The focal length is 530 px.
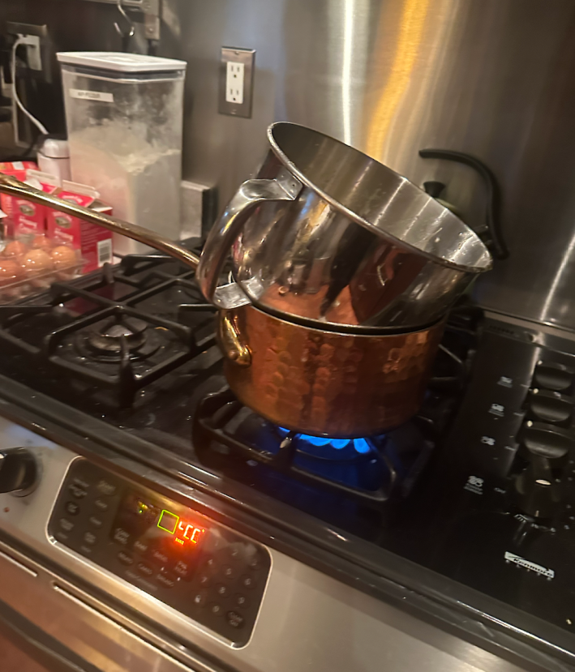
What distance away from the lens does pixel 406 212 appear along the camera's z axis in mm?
684

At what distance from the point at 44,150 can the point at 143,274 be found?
36 centimetres

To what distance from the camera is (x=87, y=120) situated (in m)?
0.95

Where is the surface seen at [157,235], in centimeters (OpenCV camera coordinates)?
(-14, -11, 56)

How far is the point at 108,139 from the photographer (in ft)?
3.10

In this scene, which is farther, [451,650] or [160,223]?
[160,223]

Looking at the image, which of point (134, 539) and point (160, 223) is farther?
point (160, 223)

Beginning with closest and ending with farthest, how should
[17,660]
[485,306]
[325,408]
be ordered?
[325,408]
[17,660]
[485,306]

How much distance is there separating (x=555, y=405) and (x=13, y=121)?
3.64 ft

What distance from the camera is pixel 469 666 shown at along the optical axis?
1.23ft

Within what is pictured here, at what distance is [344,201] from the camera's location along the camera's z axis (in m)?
0.69

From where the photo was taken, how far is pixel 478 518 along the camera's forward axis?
1.57 feet

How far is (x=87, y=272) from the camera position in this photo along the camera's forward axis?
918 millimetres

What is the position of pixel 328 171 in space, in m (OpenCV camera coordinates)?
(0.05, -0.21, 0.69)

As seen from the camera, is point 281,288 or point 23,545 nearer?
point 281,288

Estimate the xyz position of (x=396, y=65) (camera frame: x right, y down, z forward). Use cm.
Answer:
(17, -43, 84)

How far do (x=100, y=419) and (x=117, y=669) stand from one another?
232mm

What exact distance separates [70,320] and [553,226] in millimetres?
729

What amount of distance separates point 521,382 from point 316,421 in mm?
383

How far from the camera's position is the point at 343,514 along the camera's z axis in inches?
18.0

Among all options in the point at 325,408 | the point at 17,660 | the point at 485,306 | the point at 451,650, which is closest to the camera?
the point at 451,650

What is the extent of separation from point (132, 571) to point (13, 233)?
734 mm

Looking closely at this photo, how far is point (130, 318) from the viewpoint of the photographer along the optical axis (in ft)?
2.40
